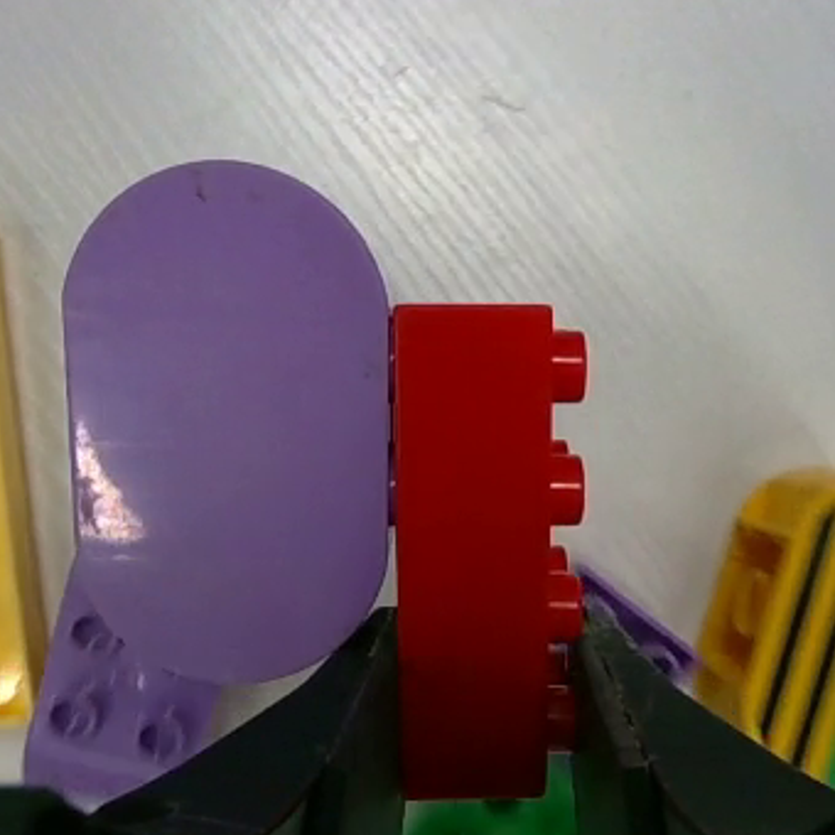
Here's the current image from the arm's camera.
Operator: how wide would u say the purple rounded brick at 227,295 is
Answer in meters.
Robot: 0.037 m
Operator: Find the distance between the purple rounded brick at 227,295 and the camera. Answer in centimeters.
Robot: 11.1 cm
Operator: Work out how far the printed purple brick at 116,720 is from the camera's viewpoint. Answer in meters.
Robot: 0.174 m
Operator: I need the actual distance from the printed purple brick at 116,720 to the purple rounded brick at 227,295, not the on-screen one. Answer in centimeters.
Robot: 9.7 cm
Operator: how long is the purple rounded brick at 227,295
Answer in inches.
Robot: 2.4 in
